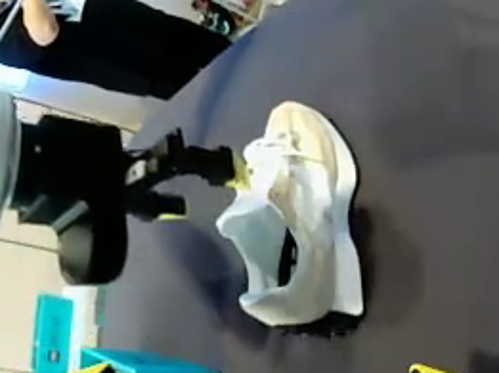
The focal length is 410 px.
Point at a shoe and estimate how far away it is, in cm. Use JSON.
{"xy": [293, 205], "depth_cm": 40.2}
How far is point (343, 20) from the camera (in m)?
0.53
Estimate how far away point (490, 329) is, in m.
0.30
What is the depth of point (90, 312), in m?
1.85
